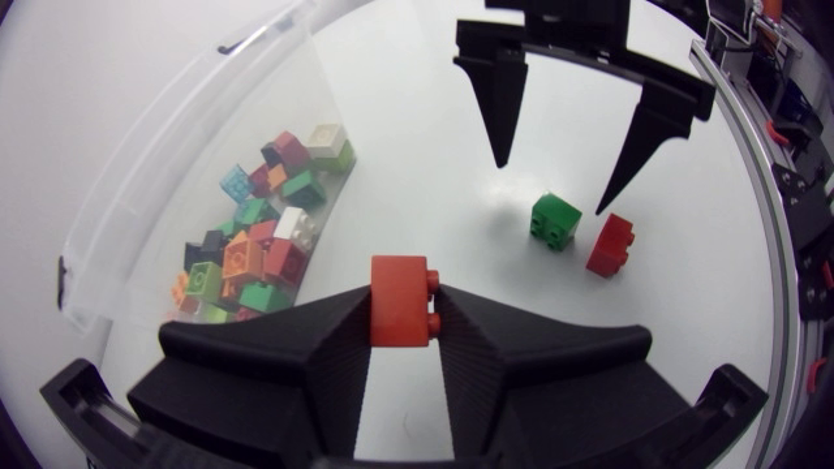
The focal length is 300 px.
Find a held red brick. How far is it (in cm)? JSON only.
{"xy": [399, 300], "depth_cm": 10.3}
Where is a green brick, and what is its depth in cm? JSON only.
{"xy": [557, 216], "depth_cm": 17.7}
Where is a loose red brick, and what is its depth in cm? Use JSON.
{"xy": [609, 245], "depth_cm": 15.5}
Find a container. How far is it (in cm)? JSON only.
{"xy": [157, 196], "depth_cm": 10.7}
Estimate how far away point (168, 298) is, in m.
0.121
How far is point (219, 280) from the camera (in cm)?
16.1
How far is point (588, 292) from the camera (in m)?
0.172
